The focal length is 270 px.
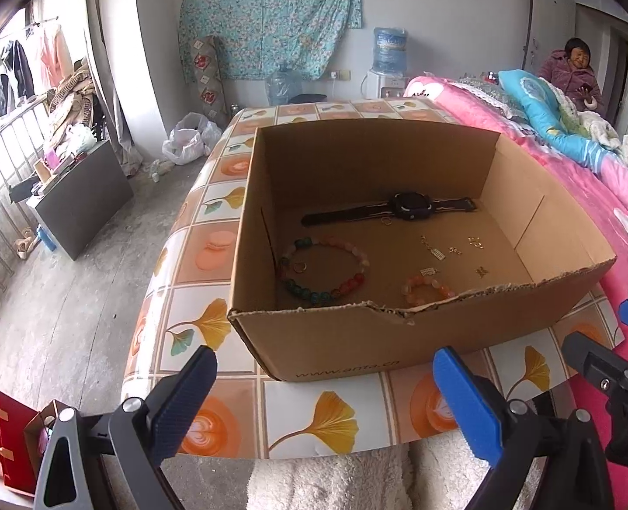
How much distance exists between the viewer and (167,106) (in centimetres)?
138.0

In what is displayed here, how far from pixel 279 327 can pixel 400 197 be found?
25.7cm

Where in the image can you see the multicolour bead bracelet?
(324,268)

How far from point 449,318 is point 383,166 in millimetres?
223

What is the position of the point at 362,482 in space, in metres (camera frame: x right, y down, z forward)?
(0.035, 0.169, 0.146)

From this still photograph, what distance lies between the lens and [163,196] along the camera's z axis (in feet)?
4.11

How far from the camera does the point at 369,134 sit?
0.27 m

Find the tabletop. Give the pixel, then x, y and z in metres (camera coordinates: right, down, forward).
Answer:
(331, 419), at (0.012, 0.120, 0.171)

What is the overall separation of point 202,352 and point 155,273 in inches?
9.63

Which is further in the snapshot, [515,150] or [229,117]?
[229,117]

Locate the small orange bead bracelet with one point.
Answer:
[427,290]

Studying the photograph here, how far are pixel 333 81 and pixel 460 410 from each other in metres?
2.21

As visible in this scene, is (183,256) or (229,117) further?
(229,117)

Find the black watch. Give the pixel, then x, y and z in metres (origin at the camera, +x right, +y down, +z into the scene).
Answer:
(411, 206), at (0.117, -0.060, 0.306)

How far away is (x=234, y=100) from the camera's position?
1795 mm

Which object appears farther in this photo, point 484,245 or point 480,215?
point 480,215

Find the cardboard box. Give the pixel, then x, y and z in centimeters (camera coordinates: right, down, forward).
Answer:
[366,341], at (2.8, 4.6, 13.7)

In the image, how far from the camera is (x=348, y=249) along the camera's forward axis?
0.28 meters

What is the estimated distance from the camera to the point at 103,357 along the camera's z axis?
26.23 inches

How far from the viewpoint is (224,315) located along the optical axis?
23.5 centimetres

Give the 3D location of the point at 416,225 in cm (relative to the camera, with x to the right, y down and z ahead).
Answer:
(12.2, -3.7, 30.4)

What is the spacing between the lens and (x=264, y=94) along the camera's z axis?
1793 mm
